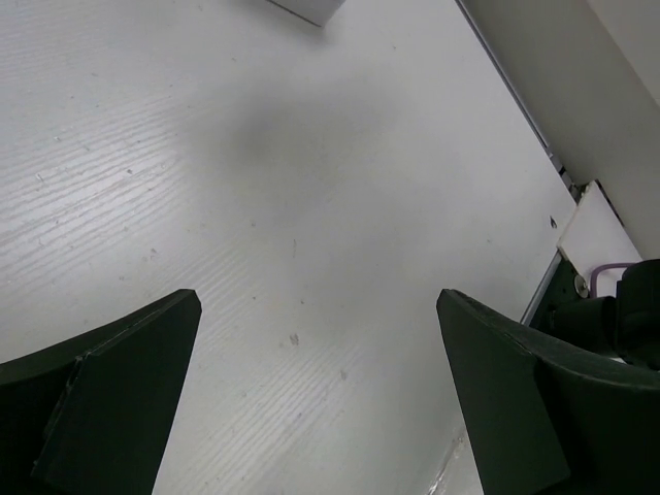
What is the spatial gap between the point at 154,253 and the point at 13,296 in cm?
6.9

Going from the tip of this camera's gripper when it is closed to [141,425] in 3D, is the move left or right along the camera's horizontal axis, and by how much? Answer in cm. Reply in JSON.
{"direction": "left", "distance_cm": 4.5}

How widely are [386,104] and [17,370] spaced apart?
0.373 metres

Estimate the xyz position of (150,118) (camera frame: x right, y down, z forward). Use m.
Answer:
(-0.117, -0.086, 0.256)

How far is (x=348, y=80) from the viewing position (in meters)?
0.369

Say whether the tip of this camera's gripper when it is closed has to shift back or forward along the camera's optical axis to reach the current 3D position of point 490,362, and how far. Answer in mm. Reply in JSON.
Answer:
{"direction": "back", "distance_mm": 47}

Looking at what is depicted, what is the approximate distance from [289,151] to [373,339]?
0.159 meters

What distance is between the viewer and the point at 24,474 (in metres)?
0.070

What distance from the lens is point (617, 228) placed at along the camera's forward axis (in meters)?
0.620

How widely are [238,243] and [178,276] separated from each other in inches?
1.77

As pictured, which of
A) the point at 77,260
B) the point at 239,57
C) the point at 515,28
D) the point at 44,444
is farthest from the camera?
the point at 515,28

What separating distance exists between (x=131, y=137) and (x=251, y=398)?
0.579 feet

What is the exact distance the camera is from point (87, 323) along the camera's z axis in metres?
0.209

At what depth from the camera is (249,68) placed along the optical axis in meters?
0.309

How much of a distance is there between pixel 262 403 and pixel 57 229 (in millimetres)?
153

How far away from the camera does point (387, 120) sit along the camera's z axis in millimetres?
386

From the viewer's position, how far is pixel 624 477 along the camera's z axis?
0.060 m

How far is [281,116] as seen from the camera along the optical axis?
1.034 feet

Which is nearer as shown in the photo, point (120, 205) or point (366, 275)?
point (120, 205)

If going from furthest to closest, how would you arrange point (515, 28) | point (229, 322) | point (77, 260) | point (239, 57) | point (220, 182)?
point (515, 28), point (239, 57), point (220, 182), point (229, 322), point (77, 260)

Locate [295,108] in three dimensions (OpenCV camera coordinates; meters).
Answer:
(-0.030, -0.117, 0.325)

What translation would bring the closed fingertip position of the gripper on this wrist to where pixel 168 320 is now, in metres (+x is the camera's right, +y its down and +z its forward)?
(-0.045, 0.004, -0.025)

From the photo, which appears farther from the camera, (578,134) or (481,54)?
(578,134)

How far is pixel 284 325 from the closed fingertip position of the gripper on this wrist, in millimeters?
130

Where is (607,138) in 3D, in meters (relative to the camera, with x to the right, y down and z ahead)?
(0.398, -0.166, 0.578)

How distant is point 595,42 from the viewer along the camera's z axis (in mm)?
521

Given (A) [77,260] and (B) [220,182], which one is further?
(B) [220,182]
